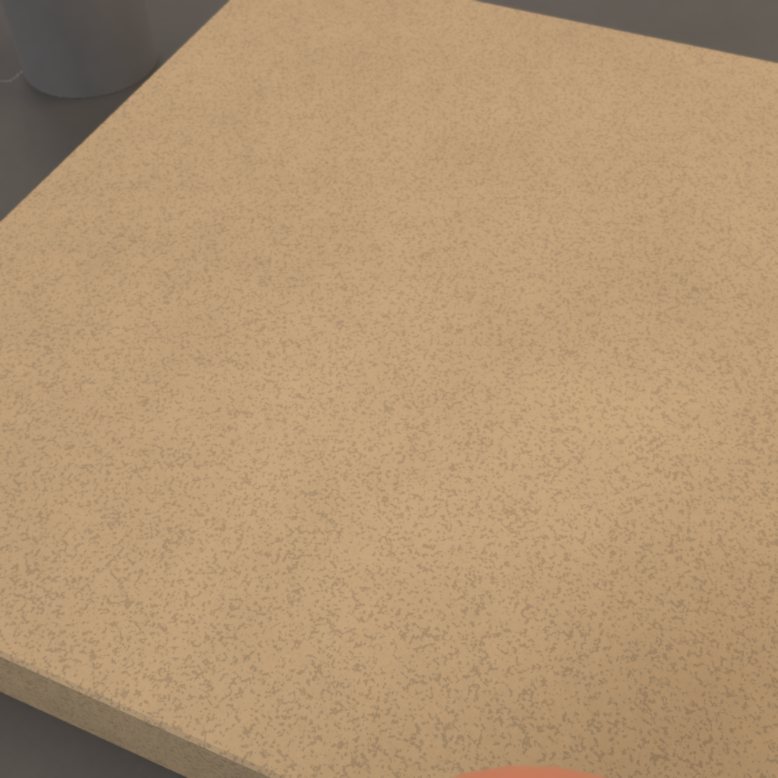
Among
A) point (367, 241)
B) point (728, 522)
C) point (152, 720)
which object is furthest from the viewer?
point (367, 241)

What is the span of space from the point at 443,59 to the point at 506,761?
0.690ft

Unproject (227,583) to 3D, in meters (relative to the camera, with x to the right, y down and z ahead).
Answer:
(-0.030, 0.036, 0.176)

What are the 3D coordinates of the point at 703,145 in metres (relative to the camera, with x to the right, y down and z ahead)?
(0.087, -0.067, 0.261)

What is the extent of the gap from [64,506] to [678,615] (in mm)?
119

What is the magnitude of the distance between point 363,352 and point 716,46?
21.5 cm

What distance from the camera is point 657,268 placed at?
230 mm

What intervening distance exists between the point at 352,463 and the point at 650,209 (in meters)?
0.109

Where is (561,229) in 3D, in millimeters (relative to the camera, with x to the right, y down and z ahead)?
(44, -40, 239)

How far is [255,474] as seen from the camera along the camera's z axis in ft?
0.629

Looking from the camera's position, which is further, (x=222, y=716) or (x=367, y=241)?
(x=367, y=241)

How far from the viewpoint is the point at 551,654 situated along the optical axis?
0.548ft

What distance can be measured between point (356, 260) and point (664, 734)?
0.128 m

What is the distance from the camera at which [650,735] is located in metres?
0.158

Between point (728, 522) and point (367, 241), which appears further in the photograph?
point (367, 241)

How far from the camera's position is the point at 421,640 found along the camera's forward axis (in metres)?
0.169

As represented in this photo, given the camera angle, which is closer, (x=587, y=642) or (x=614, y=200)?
(x=587, y=642)

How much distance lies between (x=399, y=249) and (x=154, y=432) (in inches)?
3.03

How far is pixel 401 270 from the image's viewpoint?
23.0 centimetres

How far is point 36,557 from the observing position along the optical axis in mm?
180

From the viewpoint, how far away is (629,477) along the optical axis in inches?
7.53

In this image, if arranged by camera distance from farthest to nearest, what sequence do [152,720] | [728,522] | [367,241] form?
[367,241] → [728,522] → [152,720]

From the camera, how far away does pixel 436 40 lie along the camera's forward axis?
0.973 feet
